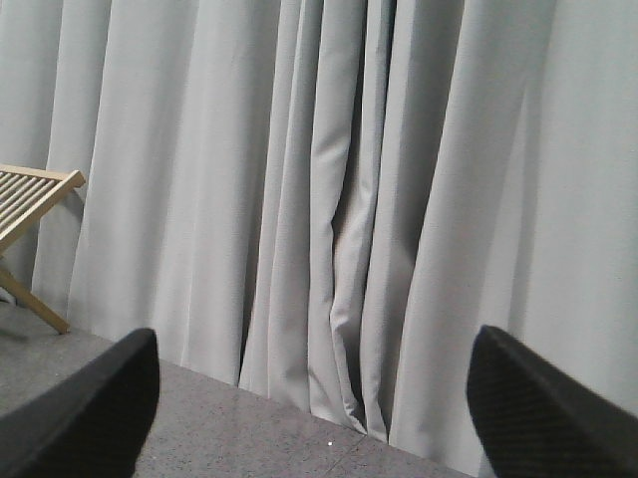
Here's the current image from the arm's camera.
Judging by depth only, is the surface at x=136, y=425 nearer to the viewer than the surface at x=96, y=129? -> yep
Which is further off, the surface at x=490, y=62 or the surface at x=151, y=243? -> the surface at x=151, y=243
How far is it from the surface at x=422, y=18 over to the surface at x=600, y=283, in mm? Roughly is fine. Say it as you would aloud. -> three hundred forty-eight millimetres
